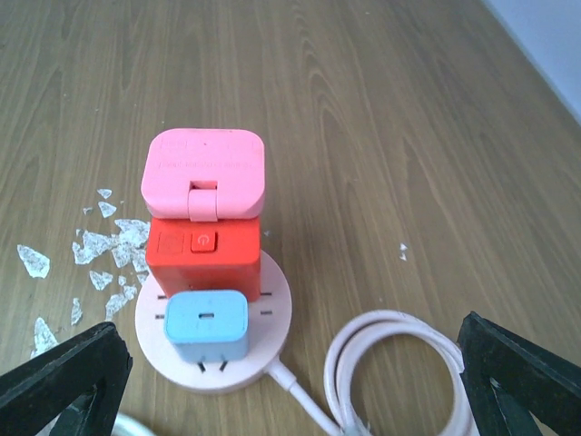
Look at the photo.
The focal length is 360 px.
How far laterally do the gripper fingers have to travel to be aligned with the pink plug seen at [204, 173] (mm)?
48mm to the left
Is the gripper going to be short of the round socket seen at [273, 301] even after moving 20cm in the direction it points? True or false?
false
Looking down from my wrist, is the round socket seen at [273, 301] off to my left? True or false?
true
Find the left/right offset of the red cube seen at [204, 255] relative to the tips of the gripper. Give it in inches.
2in to the left
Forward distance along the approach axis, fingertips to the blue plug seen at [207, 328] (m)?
0.07m
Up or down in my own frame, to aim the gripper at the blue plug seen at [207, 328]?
down
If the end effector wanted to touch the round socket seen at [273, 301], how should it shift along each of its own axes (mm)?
13mm to the left; 80mm down; 116mm forward
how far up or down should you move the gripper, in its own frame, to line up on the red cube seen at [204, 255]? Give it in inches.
1in down
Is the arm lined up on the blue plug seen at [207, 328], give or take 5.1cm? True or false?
false
